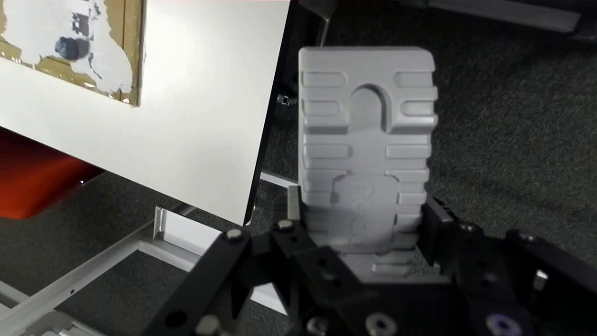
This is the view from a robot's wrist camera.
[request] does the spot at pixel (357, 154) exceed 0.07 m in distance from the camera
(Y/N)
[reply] Y.
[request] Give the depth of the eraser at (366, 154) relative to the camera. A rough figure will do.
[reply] Approximately 0.14 m.
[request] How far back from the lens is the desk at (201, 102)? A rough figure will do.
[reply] Approximately 0.44 m.
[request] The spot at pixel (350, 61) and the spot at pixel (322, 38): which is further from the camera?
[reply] The spot at pixel (322, 38).
